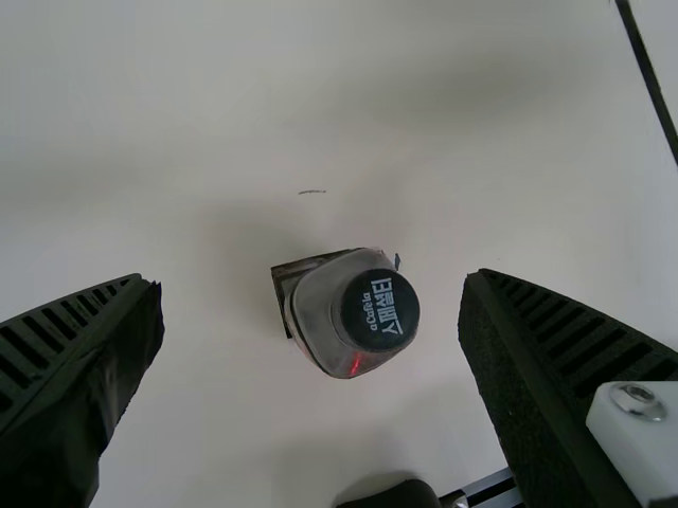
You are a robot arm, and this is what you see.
I'd like the distance from the camera to pixel (366, 458).
Around 33 centimeters
how far away is the bottle at (328, 328) from the camera in this shot
Around 20 centimeters
Please tell me the depth of pixel (215, 345) as seen from the camera.
Around 33 centimeters
Taking depth into account, what's the distance between the bottle at (328, 328) and pixel (78, 182)?
Around 25 centimeters
Where along the depth axis is pixel (210, 146), counting from the camera?
Around 35 centimeters
What's the camera depth reading for pixel (614, 461)?
Around 6 centimeters
please estimate depth for pixel (78, 182)
Around 33 centimeters
what depth is pixel (281, 34) at
Around 38 centimeters
